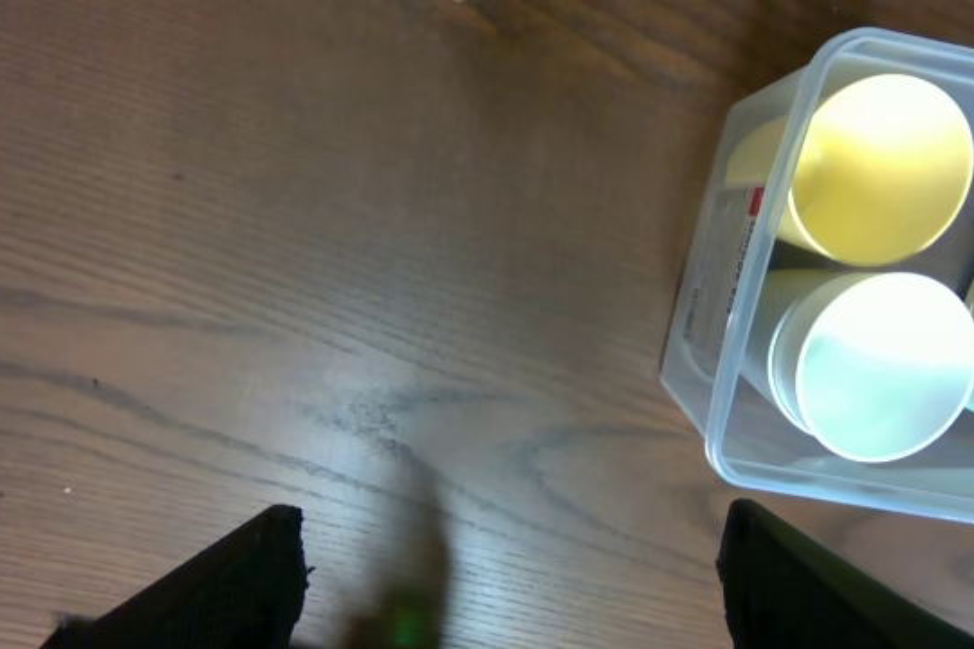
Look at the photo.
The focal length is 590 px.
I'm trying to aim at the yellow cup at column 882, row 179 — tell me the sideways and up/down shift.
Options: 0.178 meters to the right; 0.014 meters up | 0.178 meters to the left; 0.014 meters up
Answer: 0.178 meters to the right; 0.014 meters up
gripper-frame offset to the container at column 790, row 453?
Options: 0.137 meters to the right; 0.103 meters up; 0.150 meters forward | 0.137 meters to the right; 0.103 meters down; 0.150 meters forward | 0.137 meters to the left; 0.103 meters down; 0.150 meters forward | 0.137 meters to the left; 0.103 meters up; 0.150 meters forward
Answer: 0.137 meters to the right; 0.103 meters down; 0.150 meters forward
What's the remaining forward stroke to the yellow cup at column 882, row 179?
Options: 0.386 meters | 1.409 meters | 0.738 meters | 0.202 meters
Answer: 0.202 meters
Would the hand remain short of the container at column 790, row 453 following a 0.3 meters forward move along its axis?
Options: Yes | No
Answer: No
